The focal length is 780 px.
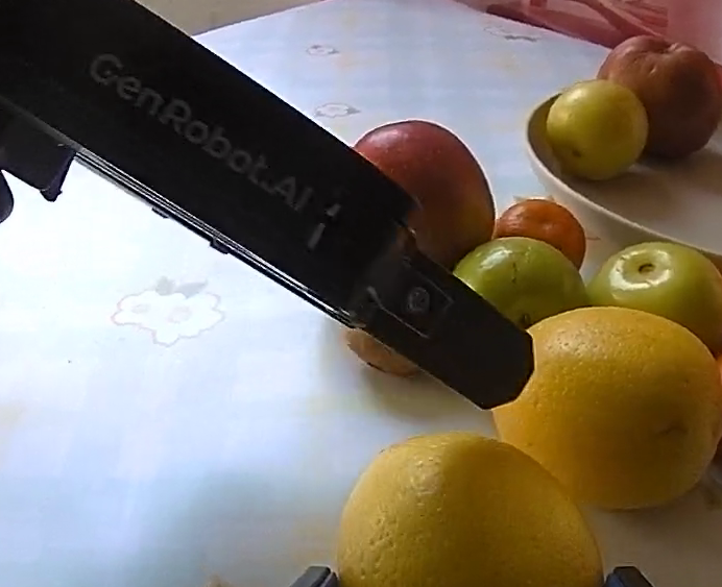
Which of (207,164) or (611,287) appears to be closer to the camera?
(207,164)

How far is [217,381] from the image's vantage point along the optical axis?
25.9cm

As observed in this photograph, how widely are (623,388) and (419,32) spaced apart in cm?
44.7

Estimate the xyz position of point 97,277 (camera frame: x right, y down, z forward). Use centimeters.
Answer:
(-11.1, -0.9, 31.6)

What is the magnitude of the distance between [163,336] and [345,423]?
8.4 cm

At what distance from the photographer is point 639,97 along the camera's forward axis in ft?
1.158

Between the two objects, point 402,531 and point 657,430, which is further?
point 657,430

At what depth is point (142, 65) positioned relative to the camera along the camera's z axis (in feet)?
0.313

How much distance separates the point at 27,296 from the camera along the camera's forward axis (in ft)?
1.016

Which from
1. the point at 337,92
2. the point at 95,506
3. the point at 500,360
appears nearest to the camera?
the point at 500,360

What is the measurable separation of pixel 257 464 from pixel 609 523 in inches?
4.11

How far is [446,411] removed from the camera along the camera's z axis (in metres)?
0.242

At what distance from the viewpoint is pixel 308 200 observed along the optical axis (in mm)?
108

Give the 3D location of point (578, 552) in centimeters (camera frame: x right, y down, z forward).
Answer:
(3.5, 4.2, 11.8)

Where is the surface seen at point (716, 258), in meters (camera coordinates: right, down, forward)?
(0.126, -0.015, 0.259)

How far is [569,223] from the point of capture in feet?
0.911

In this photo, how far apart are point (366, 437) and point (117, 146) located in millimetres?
154

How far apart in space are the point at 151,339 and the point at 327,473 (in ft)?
0.311

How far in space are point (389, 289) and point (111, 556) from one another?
0.123 metres

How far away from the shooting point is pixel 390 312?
0.143m

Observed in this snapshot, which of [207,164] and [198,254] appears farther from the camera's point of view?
[198,254]

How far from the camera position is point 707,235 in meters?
0.314

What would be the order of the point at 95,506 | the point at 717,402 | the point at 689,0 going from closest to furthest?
the point at 717,402
the point at 95,506
the point at 689,0
